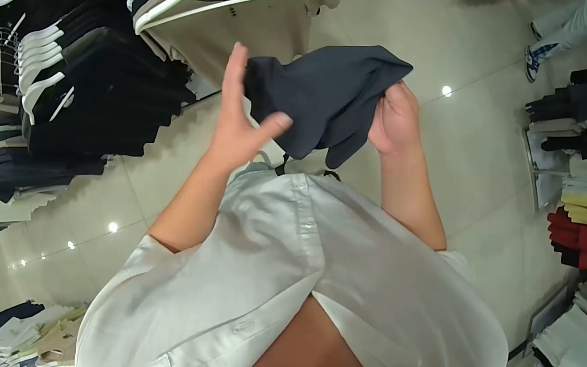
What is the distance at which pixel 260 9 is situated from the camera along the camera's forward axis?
57.9cm

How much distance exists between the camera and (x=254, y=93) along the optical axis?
41.8 centimetres

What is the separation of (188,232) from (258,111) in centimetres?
22.1

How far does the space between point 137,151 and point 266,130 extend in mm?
1005

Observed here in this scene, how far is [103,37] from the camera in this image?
497 millimetres

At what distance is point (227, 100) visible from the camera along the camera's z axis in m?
0.33

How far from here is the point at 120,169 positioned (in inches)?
59.02

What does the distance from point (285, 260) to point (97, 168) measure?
1245mm

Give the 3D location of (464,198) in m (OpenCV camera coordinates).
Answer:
(0.887, 0.092, 1.211)

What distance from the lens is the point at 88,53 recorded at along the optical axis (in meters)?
0.48

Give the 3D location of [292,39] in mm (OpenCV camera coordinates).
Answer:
(11, -463, 800)

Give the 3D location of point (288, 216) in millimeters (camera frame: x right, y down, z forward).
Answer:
(-6, 47, 391)

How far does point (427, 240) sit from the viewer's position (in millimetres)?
374

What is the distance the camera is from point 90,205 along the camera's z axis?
1714 millimetres

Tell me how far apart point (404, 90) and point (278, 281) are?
10.55 inches

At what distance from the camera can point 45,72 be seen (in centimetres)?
43.3

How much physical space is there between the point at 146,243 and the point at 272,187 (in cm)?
23.0
